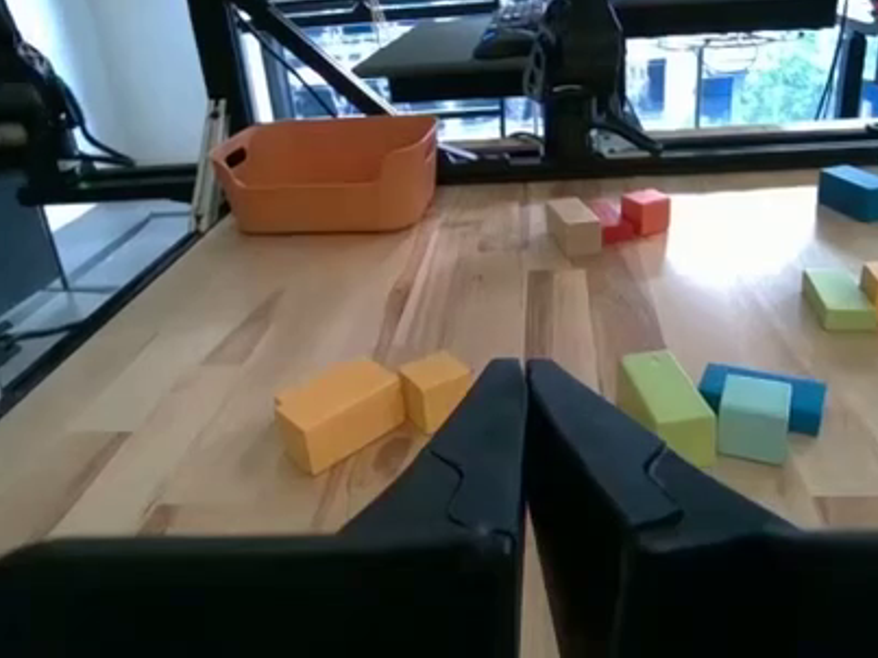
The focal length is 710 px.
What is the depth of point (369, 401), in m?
0.36
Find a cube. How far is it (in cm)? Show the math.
Location: (757, 404)
Edge pixels: (751, 459), (757, 379)
Size in the image = √((757 − 751)² + (459 − 379)²) = 80 px
Actual size ≈ 3.8 cm
Distance = focal length × actual size ÷ size in the image = 710 × 3.8 ÷ 80 = 33.7 cm
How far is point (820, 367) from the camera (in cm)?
40.4
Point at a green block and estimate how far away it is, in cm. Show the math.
Location: (659, 397)
Edge pixels: (623, 358), (716, 451)
Size in the image = √((716 − 623)² + (451 − 358)²) = 132 px
Actual size ≈ 6.4 cm
Distance = focal length × actual size ÷ size in the image = 710 × 6.4 ÷ 132 = 34.4 cm
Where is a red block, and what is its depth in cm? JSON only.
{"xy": [645, 203], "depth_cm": 58.2}
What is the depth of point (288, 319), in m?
0.51
